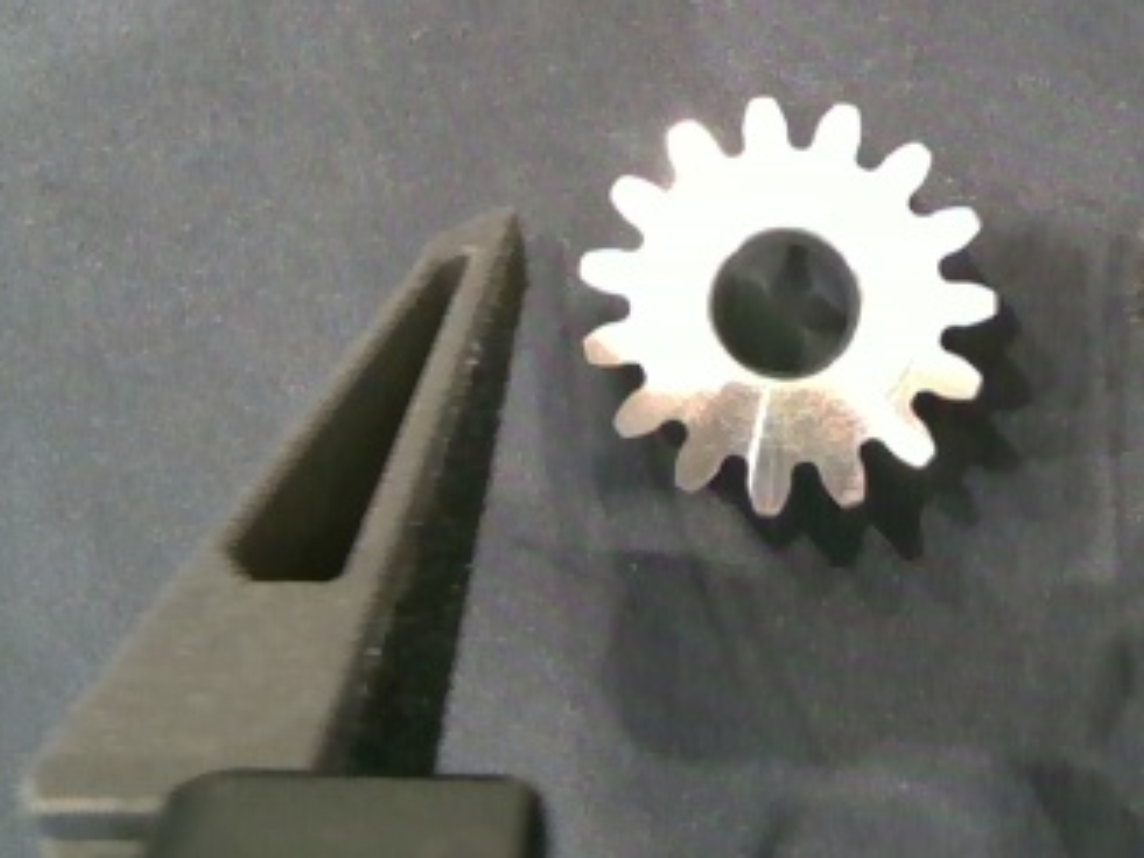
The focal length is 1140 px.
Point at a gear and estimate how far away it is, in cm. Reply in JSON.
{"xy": [788, 418], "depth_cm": 11.3}
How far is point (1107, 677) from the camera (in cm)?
13.9
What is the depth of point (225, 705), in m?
0.07
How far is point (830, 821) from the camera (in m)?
0.14
